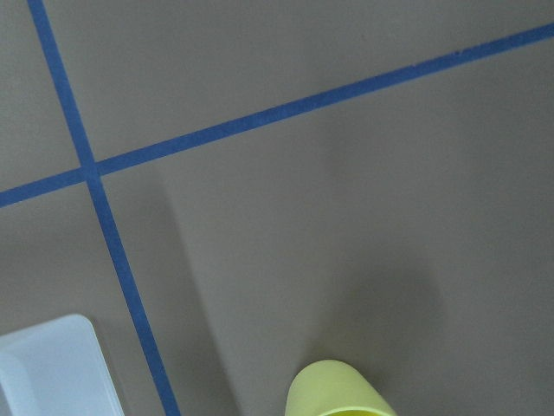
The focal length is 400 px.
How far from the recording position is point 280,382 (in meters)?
0.282

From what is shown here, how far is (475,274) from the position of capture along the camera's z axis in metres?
0.283

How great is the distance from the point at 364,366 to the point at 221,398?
10.3cm

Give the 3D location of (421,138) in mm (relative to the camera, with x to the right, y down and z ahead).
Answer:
(100, -50, 278)

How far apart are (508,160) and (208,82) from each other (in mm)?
214

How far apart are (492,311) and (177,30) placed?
0.292m

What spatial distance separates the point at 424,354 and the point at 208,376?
0.501ft

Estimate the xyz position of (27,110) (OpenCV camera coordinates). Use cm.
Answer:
(-16.8, -6.7, 26.9)

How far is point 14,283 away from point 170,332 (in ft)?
0.363

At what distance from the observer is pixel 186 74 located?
27.1cm

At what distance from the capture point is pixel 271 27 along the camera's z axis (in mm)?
272

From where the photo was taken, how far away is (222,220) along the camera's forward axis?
276mm

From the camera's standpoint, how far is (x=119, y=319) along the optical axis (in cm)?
27.7

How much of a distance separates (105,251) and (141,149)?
0.242ft

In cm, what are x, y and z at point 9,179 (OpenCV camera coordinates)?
(-18.1, -2.1, 27.0)

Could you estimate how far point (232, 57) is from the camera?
27.2 centimetres

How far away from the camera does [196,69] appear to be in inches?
10.68

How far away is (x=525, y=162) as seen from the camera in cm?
28.0
